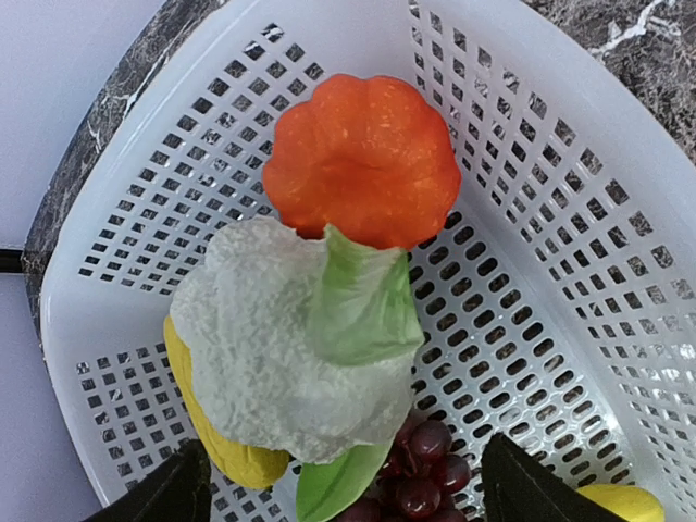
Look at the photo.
sensor-to-spot at x=328, y=115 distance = 125 mm
farther of the spot at x=318, y=262 and the spot at x=294, y=481 = the spot at x=294, y=481
farther target (the spot at x=246, y=54, the spot at x=62, y=216) = the spot at x=62, y=216
the spot at x=533, y=278 camera range = 151 mm
distance camera to the spot at x=162, y=123 = 144 mm
